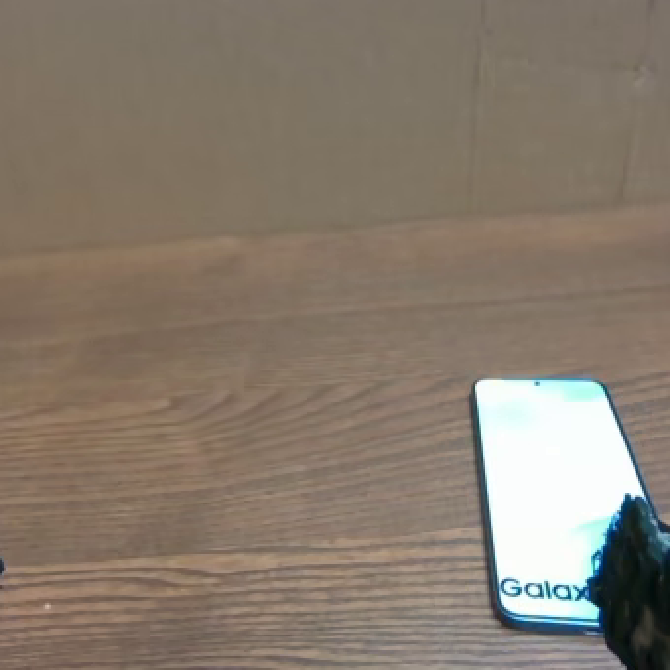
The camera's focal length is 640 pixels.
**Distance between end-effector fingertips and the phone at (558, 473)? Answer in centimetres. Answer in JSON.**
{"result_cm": 24.9}

